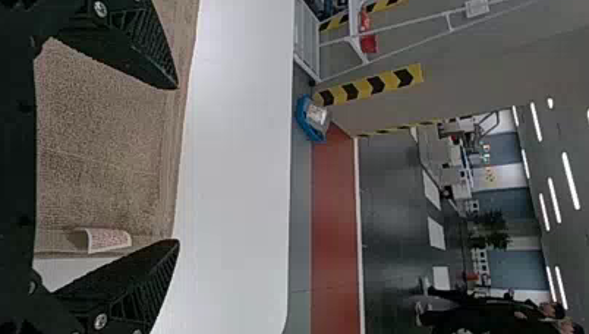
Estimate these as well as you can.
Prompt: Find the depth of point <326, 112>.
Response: 220.6 cm

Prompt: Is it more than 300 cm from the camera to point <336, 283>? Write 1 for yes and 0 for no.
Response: 0

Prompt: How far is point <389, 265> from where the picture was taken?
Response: 349.4 cm

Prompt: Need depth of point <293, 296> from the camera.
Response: 185.8 cm

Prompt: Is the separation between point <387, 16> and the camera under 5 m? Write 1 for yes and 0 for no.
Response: 1

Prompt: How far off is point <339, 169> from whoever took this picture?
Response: 269.2 cm

